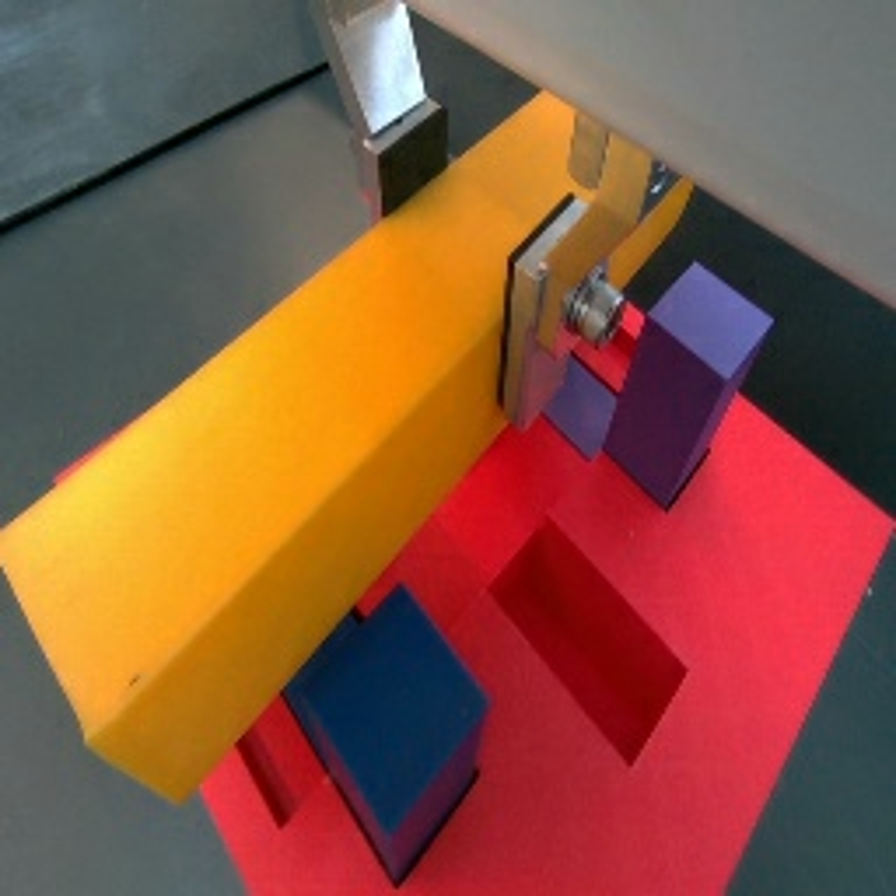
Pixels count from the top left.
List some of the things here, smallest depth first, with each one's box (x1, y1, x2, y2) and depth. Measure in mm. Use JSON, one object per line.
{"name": "blue block", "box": [287, 588, 486, 882], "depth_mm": 118}
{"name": "purple block", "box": [606, 266, 770, 508], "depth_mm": 172}
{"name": "red board with slots", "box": [203, 399, 892, 896], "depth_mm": 198}
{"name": "purple block", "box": [546, 357, 616, 458], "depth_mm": 241}

